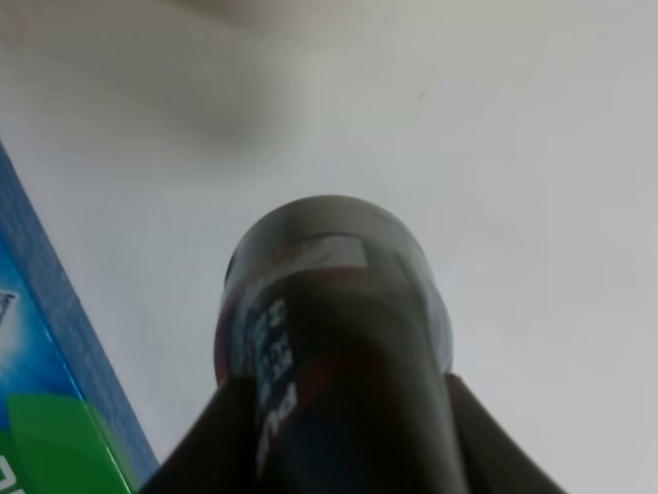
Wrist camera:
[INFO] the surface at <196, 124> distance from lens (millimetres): 249
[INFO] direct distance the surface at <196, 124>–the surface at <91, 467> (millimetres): 116
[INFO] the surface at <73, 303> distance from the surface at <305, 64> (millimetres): 113
